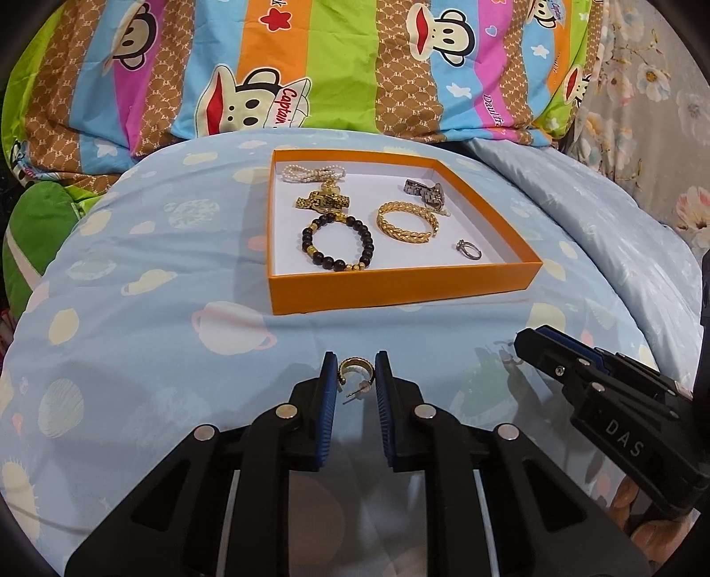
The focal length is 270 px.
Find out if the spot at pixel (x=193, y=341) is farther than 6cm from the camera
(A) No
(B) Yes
B
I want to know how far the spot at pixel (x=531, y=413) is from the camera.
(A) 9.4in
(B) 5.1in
B
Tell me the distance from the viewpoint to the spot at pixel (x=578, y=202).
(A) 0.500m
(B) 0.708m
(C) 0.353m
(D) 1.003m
C
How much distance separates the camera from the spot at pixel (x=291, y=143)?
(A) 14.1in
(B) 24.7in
A
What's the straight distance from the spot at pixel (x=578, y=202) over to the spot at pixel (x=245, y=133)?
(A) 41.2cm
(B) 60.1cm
B
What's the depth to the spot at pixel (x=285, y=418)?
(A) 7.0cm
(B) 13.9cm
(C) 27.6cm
A
